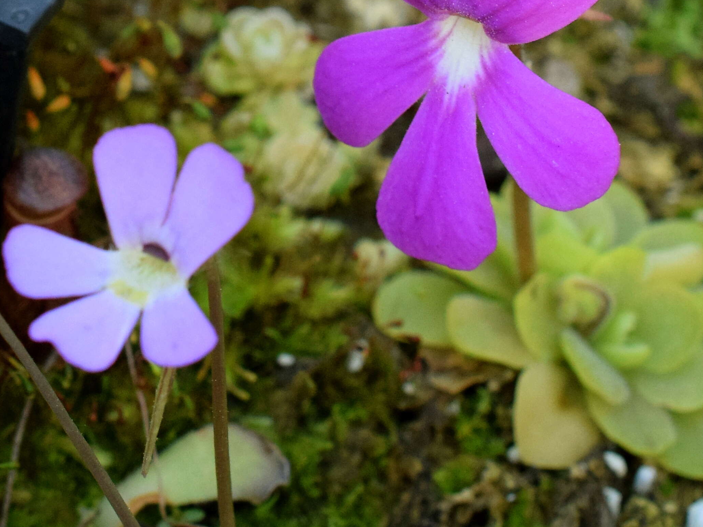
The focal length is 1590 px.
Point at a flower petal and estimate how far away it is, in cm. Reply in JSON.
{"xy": [438, 186], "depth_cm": 13.6}
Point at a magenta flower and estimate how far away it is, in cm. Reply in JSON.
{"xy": [470, 67], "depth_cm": 14.0}
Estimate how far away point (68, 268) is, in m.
0.124
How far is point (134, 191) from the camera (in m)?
0.125
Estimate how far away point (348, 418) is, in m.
0.179
